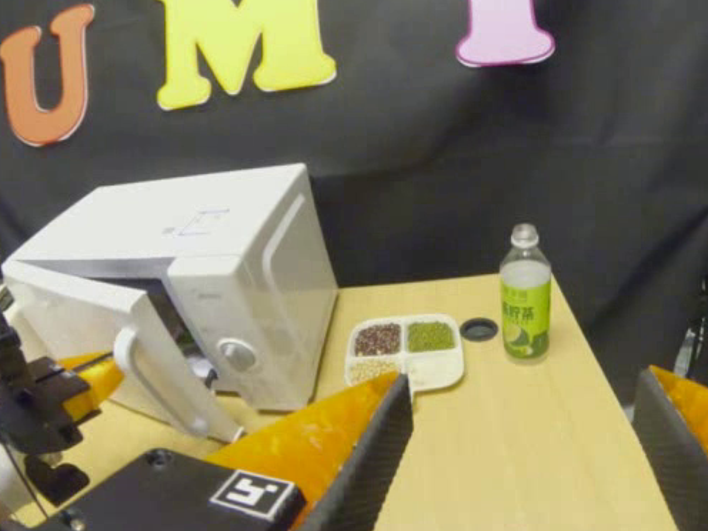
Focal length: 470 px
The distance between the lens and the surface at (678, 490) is 3 in.
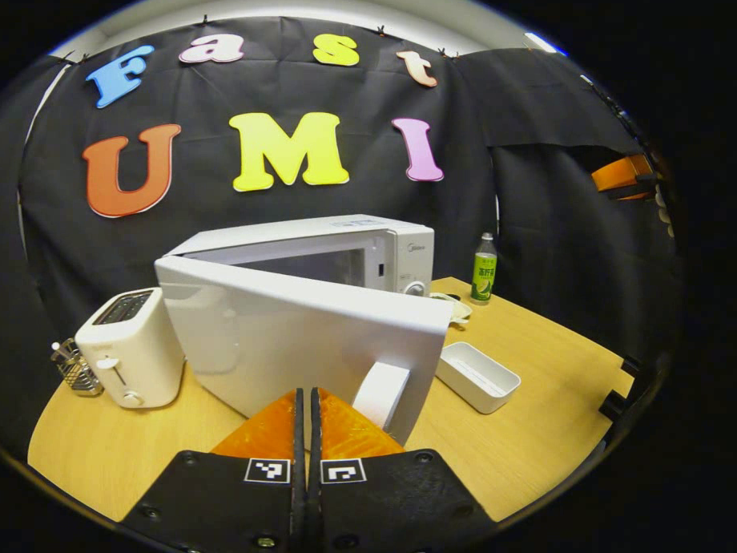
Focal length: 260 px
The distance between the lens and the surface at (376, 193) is 32 in.
